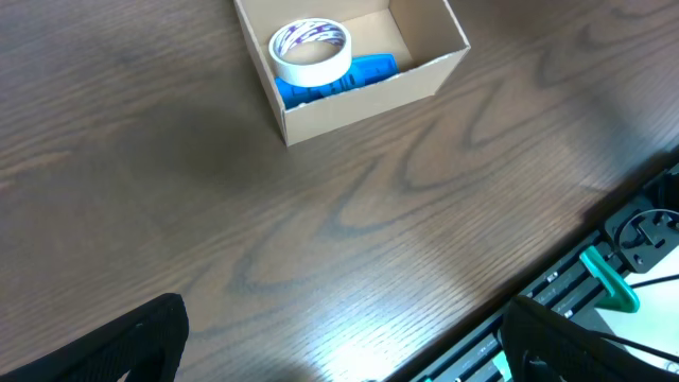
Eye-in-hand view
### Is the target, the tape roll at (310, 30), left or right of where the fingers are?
Left.

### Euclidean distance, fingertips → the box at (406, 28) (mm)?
Around 405 mm.

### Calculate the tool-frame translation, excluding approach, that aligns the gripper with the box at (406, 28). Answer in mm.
Right 77 mm, up 68 mm.

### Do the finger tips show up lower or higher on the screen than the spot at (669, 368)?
Higher.

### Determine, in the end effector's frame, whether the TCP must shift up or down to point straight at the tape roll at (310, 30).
Up.

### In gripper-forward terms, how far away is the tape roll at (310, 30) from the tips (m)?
Around 0.372 m.

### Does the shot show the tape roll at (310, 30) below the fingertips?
No.

